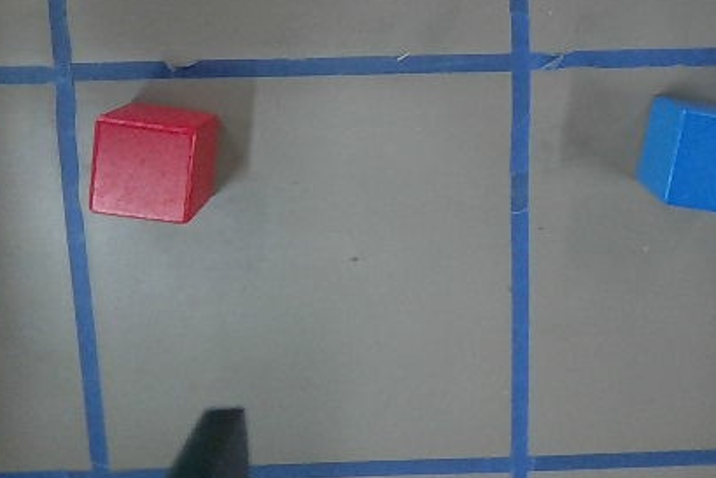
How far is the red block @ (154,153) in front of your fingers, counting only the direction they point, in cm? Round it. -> 24cm
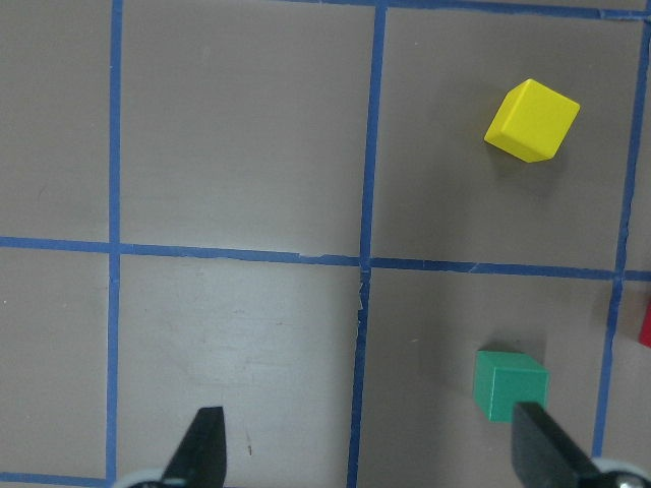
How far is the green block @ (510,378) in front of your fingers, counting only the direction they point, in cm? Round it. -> 24cm
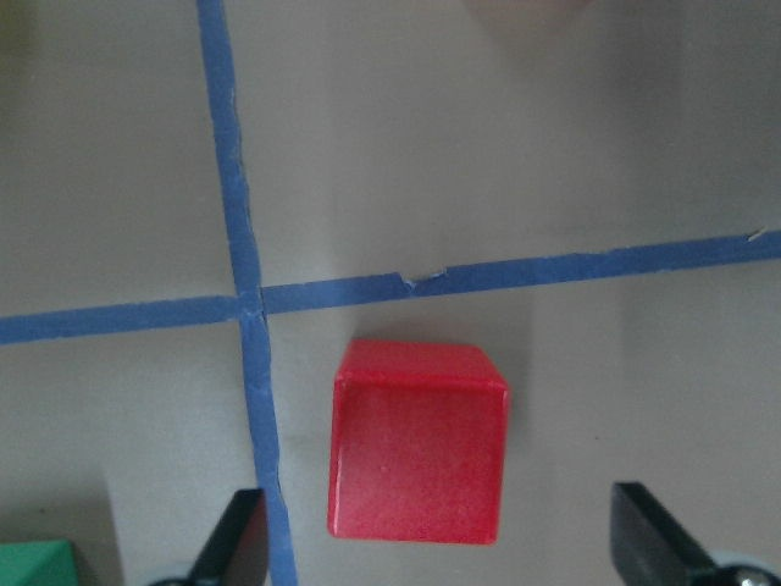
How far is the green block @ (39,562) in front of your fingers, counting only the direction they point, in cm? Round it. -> 3cm
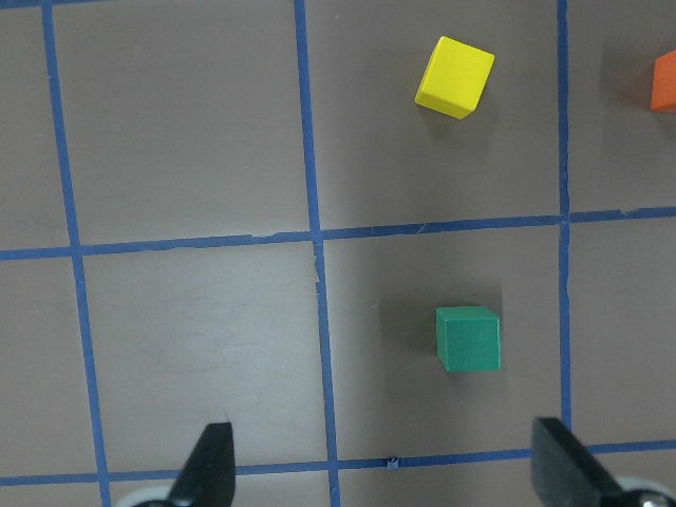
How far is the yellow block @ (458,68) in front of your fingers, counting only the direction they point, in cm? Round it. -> 28cm
